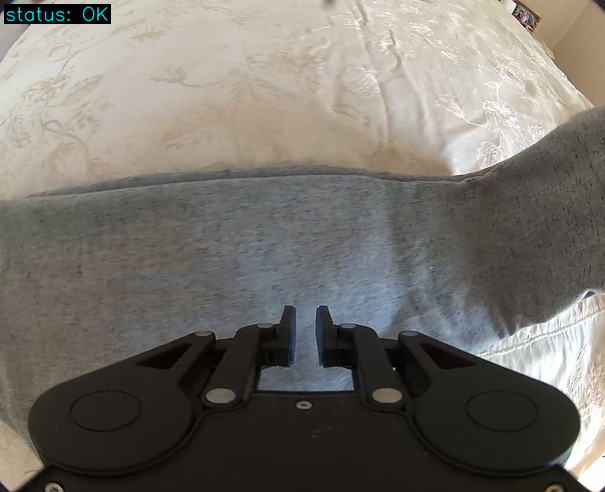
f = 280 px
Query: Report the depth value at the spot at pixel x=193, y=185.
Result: Its depth is about 7.7 inches.
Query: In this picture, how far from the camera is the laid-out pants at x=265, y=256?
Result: 7.4 inches or so.
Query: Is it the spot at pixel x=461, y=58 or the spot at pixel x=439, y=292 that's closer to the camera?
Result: The spot at pixel x=439, y=292 is the nearer one.
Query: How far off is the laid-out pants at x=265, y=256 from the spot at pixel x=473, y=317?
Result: ~7.2 inches
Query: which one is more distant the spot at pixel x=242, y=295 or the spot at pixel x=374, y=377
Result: The spot at pixel x=242, y=295 is further.
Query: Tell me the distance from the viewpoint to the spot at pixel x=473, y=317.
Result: I'd say 8.1 inches.
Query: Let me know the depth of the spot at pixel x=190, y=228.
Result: Close to 7.3 inches.
